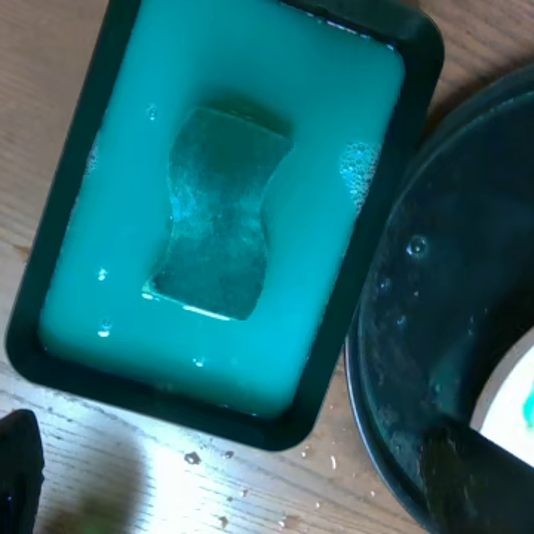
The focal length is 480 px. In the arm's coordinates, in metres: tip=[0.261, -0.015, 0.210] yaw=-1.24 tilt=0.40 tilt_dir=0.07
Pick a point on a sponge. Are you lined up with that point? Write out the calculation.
Sponge: pixel (217, 208)
Where the gripper would land: (194, 300)
Gap right in the image ≈ 0.013 m
Gap up in the image ≈ 0.054 m
Image right, in the arm's axes = (cos(yaw), sin(yaw)) = (cos(-1.24), sin(-1.24)) = (0.325, -0.946)
Image up, in the arm's axes = (-sin(yaw), cos(yaw)) = (0.946, 0.325)
Move = gap right * image right + gap up * image up = 0.013 * (0.325, -0.946) + 0.054 * (0.946, 0.325) = (0.055, 0.005) m
Target = tip + move = (0.261, -0.015) + (0.055, 0.005) = (0.316, -0.010) m
Distance to move = sqrt(0.055^2 + 0.005^2) = 0.055 m
Lined up (within 0.02 m)? 0.055 >= 0.02, so no
